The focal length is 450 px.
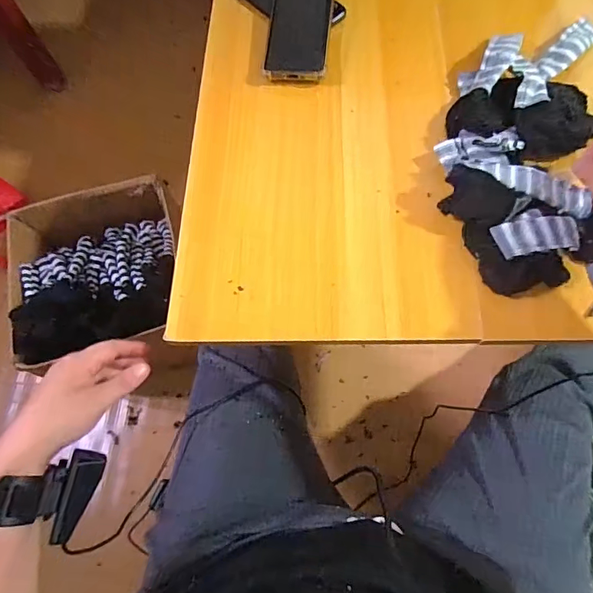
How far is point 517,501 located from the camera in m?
0.469

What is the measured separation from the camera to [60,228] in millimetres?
821

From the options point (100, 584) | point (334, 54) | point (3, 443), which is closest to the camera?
point (3, 443)

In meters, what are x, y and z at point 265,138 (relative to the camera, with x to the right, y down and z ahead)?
(-0.035, -0.177, 0.508)

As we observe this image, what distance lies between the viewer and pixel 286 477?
19.77 inches

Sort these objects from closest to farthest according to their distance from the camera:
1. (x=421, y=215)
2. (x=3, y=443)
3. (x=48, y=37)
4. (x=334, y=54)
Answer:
(x=3, y=443) → (x=421, y=215) → (x=334, y=54) → (x=48, y=37)

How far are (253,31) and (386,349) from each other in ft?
1.912

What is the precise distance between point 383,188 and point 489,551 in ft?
1.247

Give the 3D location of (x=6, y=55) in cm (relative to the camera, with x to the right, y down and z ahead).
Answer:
(-66.2, -55.1, 106.3)

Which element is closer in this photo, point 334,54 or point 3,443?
point 3,443

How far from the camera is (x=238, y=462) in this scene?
1.674ft

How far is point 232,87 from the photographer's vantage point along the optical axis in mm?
532

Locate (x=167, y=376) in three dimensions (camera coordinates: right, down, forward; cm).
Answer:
(-25.6, 15.9, 91.0)

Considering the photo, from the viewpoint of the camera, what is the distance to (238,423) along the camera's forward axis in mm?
551

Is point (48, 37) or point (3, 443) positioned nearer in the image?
point (3, 443)

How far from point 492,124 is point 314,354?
56.2 cm

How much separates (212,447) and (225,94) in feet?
1.342

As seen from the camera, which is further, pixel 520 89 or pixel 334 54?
pixel 334 54

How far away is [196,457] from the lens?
523 millimetres

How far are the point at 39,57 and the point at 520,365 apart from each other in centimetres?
123.5

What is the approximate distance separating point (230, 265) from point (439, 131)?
0.274 meters

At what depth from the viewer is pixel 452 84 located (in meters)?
0.516

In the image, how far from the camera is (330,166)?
494mm
